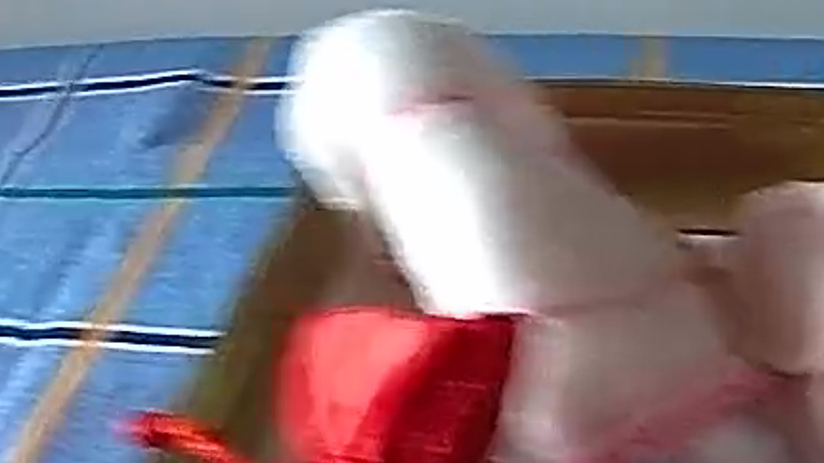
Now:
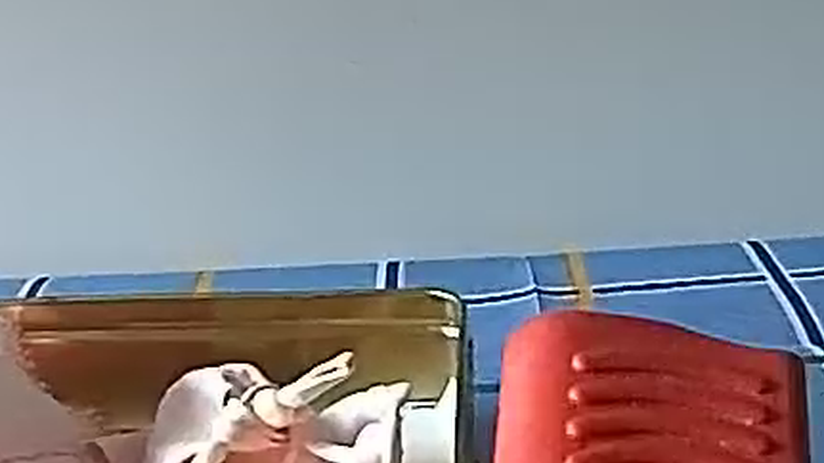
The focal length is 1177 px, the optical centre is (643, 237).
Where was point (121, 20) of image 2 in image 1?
out of view
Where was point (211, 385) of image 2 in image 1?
out of view
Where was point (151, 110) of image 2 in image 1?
out of view
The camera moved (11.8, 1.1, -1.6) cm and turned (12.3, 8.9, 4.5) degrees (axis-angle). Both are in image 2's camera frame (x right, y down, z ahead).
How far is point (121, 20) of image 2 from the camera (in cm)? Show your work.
Same point in image 1: out of view, so can't triangulate
Estimated depth: about 47.1 cm
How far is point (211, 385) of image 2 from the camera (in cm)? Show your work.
Same point in image 1: out of view, so can't triangulate
Estimated depth: about 27.3 cm
